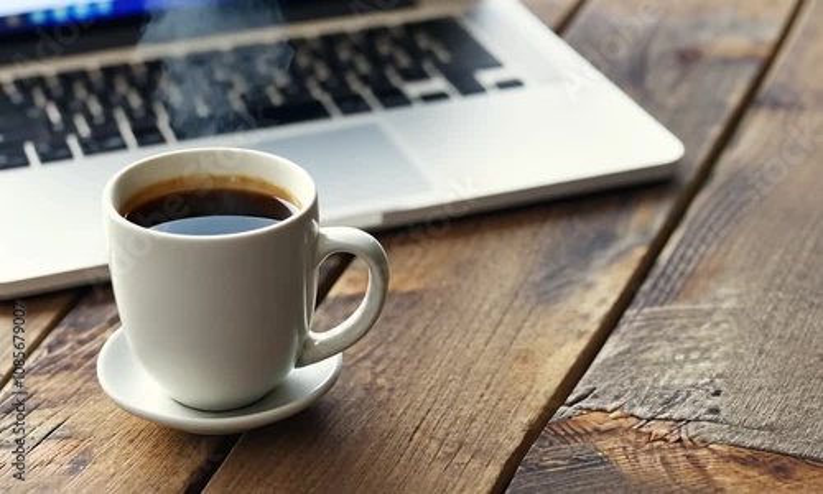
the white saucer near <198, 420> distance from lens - 30.8 in
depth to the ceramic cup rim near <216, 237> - 29.5 in
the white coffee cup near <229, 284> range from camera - 29.8 in
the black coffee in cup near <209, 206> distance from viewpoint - 31.4 in
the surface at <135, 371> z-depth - 32.0 in
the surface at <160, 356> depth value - 30.7 in
